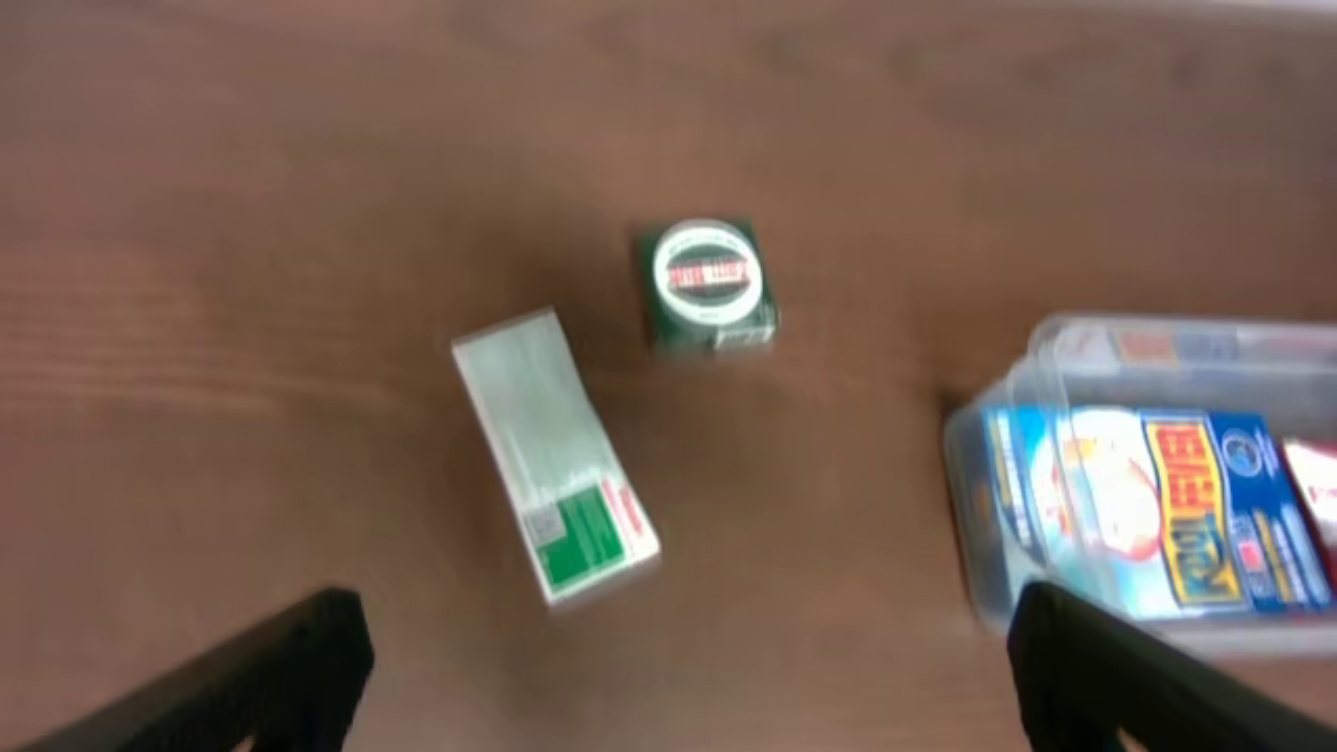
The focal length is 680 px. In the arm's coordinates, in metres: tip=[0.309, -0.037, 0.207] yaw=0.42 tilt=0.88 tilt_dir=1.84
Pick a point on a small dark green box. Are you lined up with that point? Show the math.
Small dark green box: at (698, 257)
Where the gripper would land if lowered straight down: (574, 651)
Gap right in the picture: about 0.047 m
Gap up in the picture: about 0.185 m
Picture right, in the arm's axes = (cos(yaw), sin(yaw)) = (cos(0.42), sin(0.42)) = (0.913, 0.408)
Picture up, in the arm's axes = (-sin(yaw), cos(yaw)) = (-0.408, 0.913)
Move = gap right * picture right + gap up * picture up = 0.047 * (0.913, 0.408) + 0.185 * (-0.408, 0.913) = (-0.033, 0.188) m
Goal = tip + move = (0.309, -0.037) + (-0.033, 0.188) = (0.276, 0.151) m
Length of the move = sqrt((-0.033)^2 + 0.188^2) = 0.191 m
Lined up (within 0.02 m)? 0.191 >= 0.02, so no
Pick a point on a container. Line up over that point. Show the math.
Container: at (1241, 374)
Where the gripper would land if lowered straight down: (574, 651)
Gap right in the picture: about 0.319 m
Gap up in the picture: about 0.131 m
Picture right, in the arm's axes = (cos(yaw), sin(yaw)) = (cos(0.42), sin(0.42)) = (0.913, 0.408)
Picture up, in the arm's axes = (-sin(yaw), cos(yaw)) = (-0.408, 0.913)
Move = gap right * picture right + gap up * picture up = 0.319 * (0.913, 0.408) + 0.131 * (-0.408, 0.913) = (0.238, 0.250) m
Goal = tip + move = (0.309, -0.037) + (0.238, 0.250) = (0.547, 0.213) m
Length of the move = sqrt(0.238^2 + 0.250^2) = 0.345 m
Already lined up (within 0.02 m)? 0.345 >= 0.02, so no
